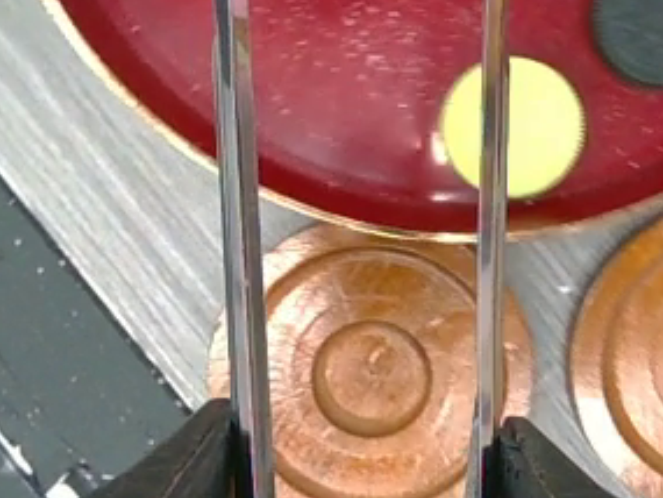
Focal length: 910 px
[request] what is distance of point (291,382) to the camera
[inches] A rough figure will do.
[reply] The camera is 12 inches from point (291,382).
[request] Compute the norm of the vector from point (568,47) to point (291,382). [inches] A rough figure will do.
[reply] 6 inches
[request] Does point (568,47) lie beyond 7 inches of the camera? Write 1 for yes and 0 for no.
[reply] 1
